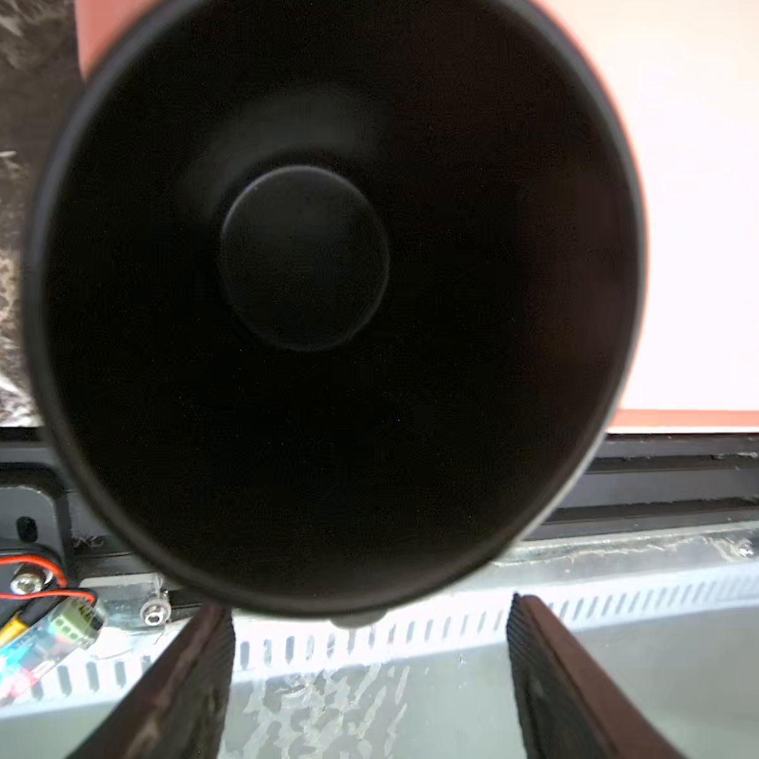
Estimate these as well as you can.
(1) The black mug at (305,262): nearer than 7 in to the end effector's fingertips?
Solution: yep
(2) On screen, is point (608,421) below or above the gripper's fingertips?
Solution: above
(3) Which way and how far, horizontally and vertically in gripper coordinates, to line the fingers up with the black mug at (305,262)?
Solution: left: 0.8 in / up: 2.2 in
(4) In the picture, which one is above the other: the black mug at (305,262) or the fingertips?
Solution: the black mug at (305,262)
